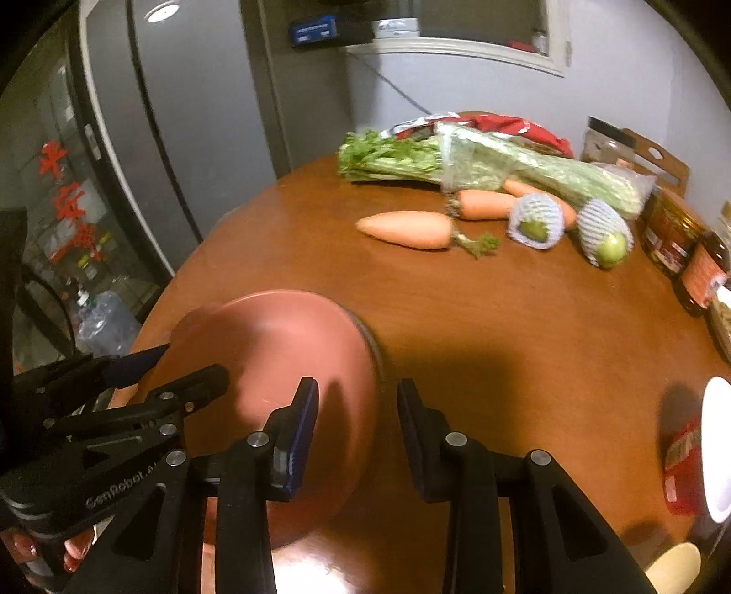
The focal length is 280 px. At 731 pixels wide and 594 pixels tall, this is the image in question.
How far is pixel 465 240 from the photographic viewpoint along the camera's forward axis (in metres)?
0.22

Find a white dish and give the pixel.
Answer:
[717,448]

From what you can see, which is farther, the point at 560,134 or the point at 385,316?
the point at 560,134

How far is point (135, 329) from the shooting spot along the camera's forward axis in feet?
3.25

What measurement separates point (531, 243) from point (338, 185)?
24.8 cm

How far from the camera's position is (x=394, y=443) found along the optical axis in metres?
0.14

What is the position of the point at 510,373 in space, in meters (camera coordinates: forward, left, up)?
(0.156, -0.093, -0.039)

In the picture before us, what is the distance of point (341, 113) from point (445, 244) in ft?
3.50

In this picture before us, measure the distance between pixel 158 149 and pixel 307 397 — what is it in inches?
43.51

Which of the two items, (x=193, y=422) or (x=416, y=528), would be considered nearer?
(x=416, y=528)

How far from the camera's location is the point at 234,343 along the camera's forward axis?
6.56 inches

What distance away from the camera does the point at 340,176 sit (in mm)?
366

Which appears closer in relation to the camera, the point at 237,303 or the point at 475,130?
the point at 237,303

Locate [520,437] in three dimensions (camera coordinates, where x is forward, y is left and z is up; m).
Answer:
(0.130, -0.090, -0.071)

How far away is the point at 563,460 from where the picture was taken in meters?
0.11

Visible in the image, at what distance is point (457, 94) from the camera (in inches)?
34.09

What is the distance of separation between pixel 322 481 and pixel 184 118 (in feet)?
3.17

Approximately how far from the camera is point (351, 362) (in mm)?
143
